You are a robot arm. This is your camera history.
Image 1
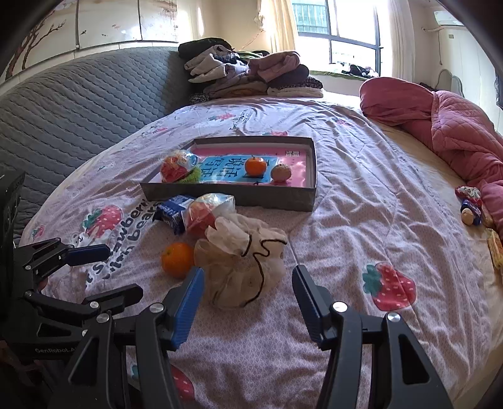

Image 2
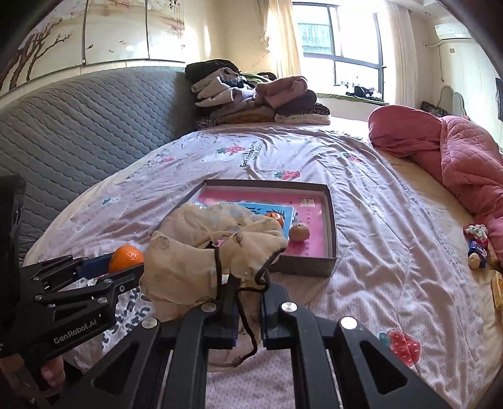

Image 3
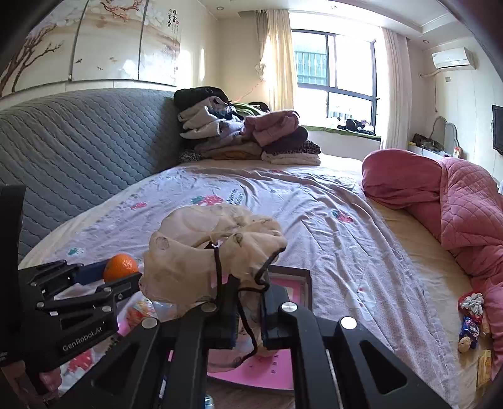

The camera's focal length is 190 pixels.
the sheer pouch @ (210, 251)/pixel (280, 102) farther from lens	pixel (280, 102)
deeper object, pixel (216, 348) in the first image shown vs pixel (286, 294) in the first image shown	pixel (286, 294) in the first image shown
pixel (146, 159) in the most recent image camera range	1.020 metres
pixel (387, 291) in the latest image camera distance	0.297 metres
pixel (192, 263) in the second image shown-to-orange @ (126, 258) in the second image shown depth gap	0.050 metres
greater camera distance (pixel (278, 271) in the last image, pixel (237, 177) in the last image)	pixel (237, 177) in the last image
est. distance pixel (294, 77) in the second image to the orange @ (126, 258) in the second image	1.399 metres
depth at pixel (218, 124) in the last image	1.178 metres
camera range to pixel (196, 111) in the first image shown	0.849 metres
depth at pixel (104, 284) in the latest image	0.120 metres
